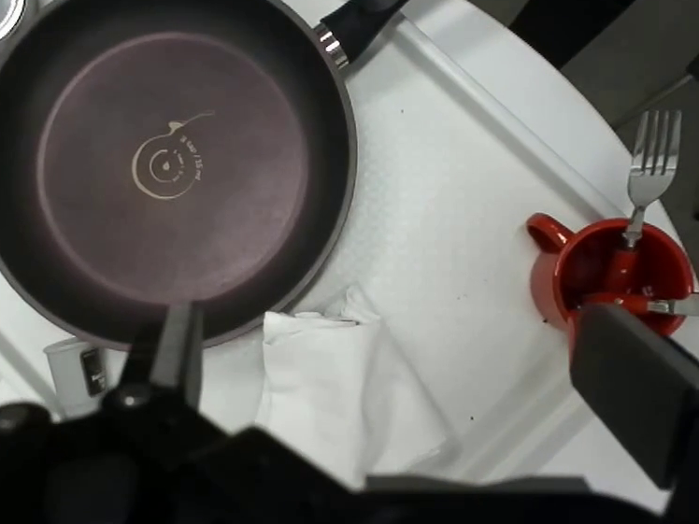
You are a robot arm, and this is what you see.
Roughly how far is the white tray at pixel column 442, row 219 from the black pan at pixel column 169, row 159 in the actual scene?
My estimate is 9.5 in.

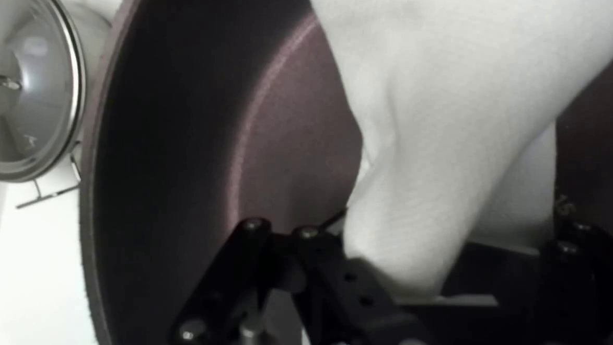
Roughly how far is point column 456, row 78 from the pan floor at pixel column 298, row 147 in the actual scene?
My estimate is 3.8 in.

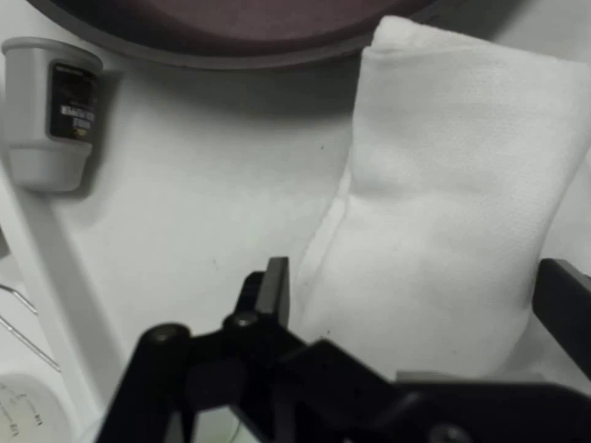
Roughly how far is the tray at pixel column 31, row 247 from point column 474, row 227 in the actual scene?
My estimate is 8.5 in.

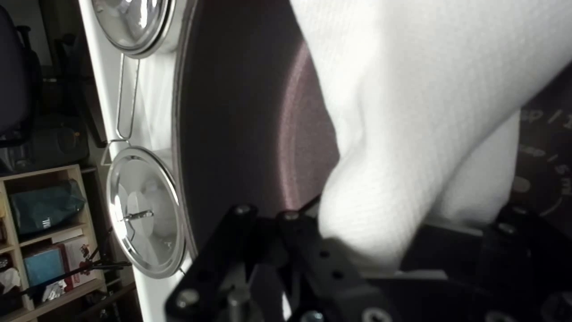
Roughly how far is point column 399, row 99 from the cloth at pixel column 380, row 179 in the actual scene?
My estimate is 1.0 in.

